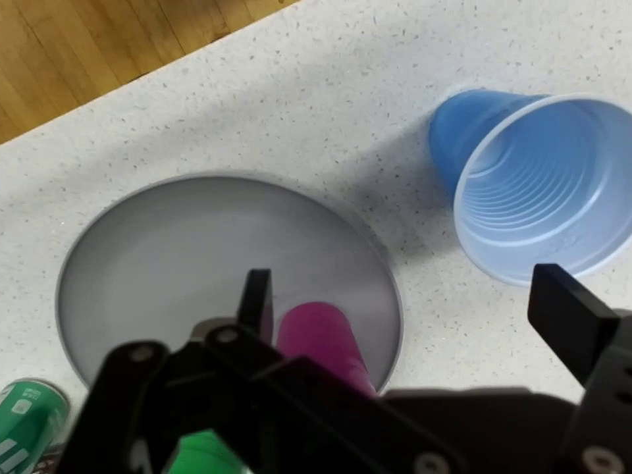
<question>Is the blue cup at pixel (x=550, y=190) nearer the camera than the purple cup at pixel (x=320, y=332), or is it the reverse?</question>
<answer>the blue cup</answer>
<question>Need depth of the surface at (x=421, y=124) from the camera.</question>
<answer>12.5 inches</answer>
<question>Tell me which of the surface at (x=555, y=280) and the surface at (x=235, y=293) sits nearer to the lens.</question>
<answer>the surface at (x=555, y=280)</answer>
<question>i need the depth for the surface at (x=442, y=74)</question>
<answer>11.9 inches</answer>
